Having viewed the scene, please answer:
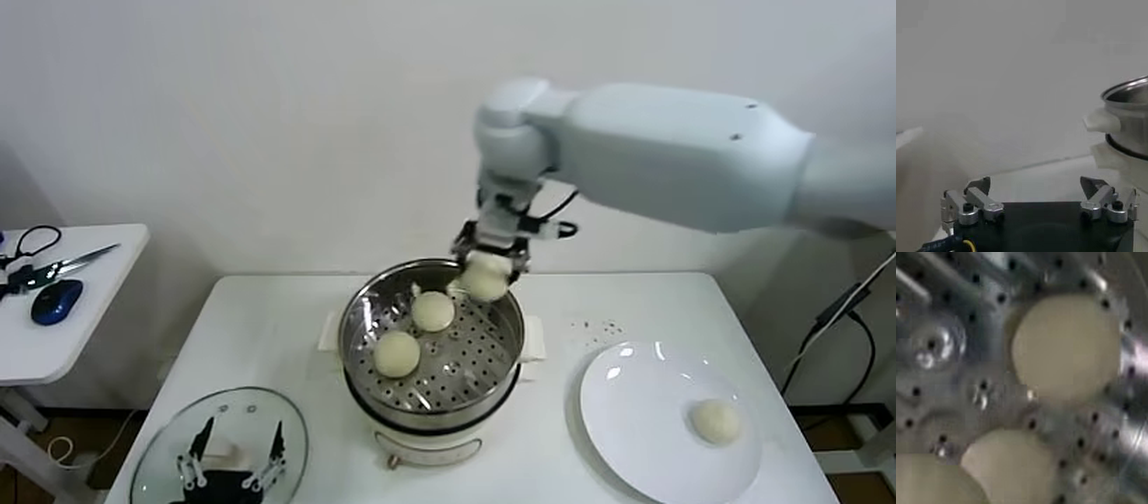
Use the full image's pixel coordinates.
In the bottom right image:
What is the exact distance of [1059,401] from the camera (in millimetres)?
381

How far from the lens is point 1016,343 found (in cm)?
36.8

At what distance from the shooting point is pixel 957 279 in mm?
353

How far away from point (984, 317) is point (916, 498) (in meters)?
0.183

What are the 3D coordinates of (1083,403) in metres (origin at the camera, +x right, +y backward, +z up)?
(0.046, -0.404, -0.021)

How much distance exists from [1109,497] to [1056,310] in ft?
0.500

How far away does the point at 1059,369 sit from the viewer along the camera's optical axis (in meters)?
0.360

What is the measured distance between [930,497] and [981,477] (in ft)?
0.465

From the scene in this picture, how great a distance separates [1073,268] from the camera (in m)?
0.380

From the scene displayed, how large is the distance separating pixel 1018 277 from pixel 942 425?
124 millimetres

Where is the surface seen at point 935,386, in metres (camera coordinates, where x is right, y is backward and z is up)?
(-0.066, -0.363, -0.006)

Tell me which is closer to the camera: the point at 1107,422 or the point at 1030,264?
the point at 1030,264

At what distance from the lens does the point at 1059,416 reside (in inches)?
15.78

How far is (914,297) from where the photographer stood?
0.345 metres

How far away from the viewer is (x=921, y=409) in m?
0.363

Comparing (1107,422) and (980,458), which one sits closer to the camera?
(980,458)

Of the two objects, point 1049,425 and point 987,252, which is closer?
point 987,252
